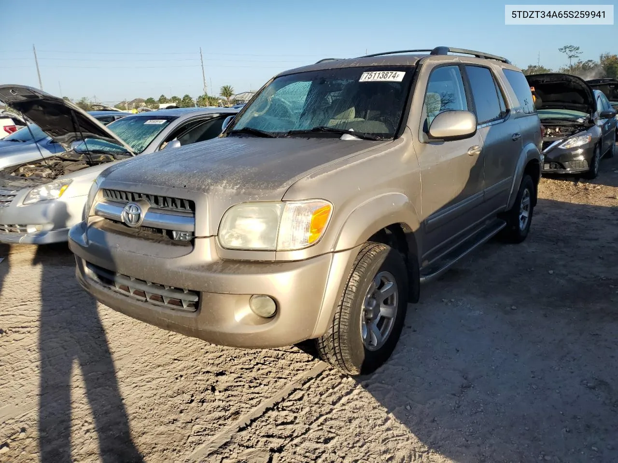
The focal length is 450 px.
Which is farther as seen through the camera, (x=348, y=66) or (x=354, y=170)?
(x=348, y=66)

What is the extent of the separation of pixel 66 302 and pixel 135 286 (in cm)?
175

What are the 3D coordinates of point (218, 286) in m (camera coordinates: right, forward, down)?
(-0.43, 2.13, 0.26)

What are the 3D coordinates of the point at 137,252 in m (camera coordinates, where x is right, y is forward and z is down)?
(-0.90, 2.36, 0.11)

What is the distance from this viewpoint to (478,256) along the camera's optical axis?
476 cm

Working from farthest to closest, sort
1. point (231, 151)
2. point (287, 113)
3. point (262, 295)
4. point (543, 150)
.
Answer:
1. point (543, 150)
2. point (287, 113)
3. point (231, 151)
4. point (262, 295)

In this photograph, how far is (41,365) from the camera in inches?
112

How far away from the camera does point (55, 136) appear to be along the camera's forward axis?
525cm

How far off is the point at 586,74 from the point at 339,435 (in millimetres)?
57069

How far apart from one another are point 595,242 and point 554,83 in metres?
5.25

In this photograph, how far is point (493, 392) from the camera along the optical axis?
254cm

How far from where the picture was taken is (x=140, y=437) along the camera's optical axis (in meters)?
2.22

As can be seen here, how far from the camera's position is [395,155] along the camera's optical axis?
2771 millimetres

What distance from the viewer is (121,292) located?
2537 millimetres

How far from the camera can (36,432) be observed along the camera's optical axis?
226 cm

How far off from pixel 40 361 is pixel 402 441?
7.56 ft

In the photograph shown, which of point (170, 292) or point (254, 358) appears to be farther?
point (254, 358)

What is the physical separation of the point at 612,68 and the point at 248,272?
53724 millimetres

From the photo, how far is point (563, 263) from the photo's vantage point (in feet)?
14.7

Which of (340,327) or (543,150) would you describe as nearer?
(340,327)

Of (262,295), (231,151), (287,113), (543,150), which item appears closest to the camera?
(262,295)

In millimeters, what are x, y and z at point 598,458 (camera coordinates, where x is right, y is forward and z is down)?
(1332, 2061, 1046)

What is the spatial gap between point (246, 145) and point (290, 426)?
1801mm
